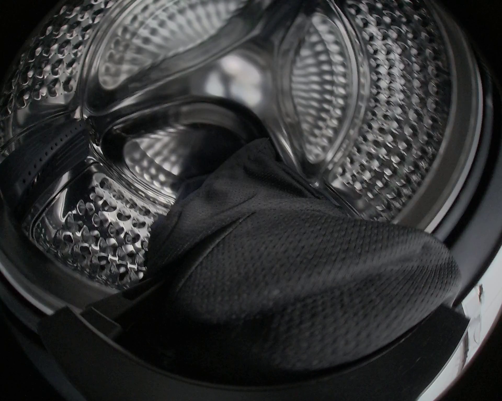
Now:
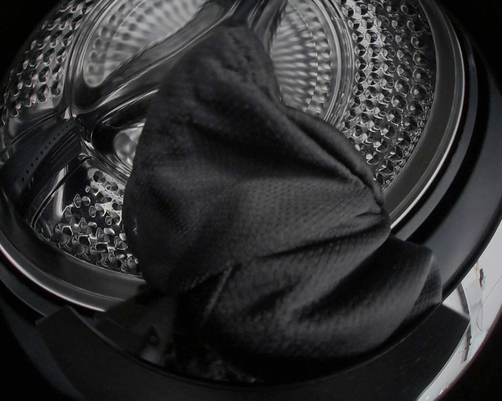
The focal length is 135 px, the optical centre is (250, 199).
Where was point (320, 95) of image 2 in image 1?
[333, 118]
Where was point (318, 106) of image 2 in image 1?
[331, 130]
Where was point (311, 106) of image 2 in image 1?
[323, 130]
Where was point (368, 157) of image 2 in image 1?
[378, 184]
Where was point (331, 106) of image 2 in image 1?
[344, 131]
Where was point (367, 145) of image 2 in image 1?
[378, 172]
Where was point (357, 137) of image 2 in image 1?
[368, 164]
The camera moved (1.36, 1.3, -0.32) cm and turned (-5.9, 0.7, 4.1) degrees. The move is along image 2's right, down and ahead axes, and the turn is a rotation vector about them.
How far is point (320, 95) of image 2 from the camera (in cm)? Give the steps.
Same point in image 1: (333, 118)
Lens distortion: too large to triangulate
Depth by eye ≈ 21.3 cm
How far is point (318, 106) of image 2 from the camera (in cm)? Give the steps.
Same point in image 1: (331, 130)
Lens distortion: too large to triangulate
Depth by eye ≈ 22.9 cm
